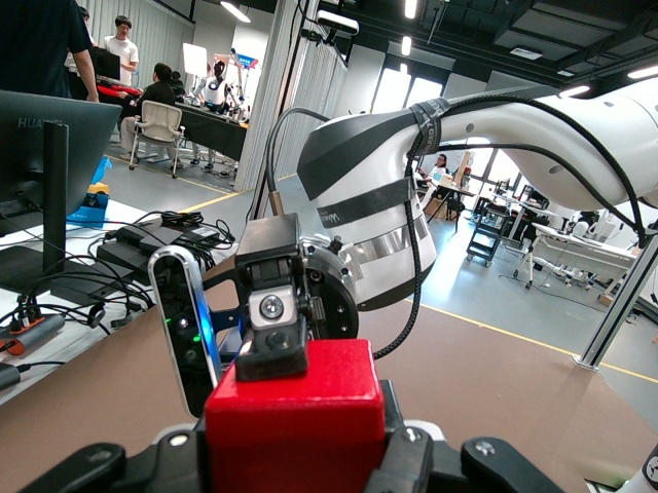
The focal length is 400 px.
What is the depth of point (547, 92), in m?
0.42
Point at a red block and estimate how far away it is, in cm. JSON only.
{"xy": [304, 433], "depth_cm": 11.1}
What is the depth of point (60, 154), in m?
0.85
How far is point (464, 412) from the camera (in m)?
0.86
